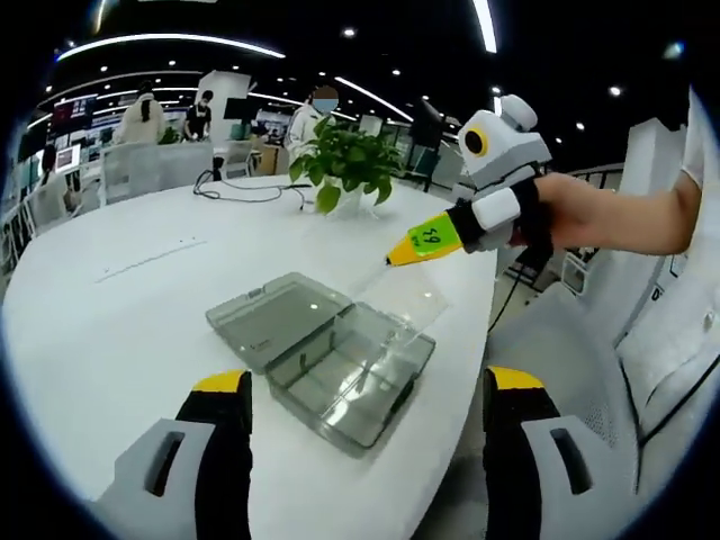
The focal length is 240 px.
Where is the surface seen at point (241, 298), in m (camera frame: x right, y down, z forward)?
(-0.161, 0.039, 0.277)

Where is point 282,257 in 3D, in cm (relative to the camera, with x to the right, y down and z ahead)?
(-16.5, -2.3, 45.3)

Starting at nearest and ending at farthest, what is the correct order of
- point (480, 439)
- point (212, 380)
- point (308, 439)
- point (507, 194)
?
point (212, 380), point (507, 194), point (308, 439), point (480, 439)

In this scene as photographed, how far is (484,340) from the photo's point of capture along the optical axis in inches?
13.95

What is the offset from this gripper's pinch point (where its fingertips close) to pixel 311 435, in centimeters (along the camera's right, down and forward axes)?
(-5.5, 9.8, 6.2)

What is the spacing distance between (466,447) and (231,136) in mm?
3913

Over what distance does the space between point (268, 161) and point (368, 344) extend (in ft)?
15.470

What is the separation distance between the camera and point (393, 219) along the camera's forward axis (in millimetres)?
852

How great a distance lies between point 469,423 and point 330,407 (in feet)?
0.561

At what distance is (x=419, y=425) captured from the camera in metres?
0.208

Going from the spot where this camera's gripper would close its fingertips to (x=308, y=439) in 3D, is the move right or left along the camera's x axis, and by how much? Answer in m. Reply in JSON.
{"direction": "left", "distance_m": 0.056}

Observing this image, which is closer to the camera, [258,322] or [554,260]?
[258,322]

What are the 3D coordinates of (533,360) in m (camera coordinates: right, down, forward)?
(0.217, 0.119, 0.233)

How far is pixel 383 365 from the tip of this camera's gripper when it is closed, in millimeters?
171

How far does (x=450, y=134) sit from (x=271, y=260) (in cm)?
563.6

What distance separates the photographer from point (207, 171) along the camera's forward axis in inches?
27.14

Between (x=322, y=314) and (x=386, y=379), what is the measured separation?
0.376 feet

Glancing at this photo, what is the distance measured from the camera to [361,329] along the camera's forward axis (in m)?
0.314

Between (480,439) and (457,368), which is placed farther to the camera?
(457,368)

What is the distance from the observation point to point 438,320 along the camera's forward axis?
0.383 m

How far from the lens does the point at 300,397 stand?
0.694ft

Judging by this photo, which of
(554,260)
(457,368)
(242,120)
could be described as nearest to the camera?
(457,368)

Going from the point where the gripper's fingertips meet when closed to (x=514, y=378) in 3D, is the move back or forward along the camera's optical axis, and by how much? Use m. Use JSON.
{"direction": "back", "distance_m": 0.029}

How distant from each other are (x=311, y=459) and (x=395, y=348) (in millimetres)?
176

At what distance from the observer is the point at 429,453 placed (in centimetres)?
17.7

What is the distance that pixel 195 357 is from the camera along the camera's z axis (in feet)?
0.687

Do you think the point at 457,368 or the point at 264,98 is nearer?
the point at 457,368
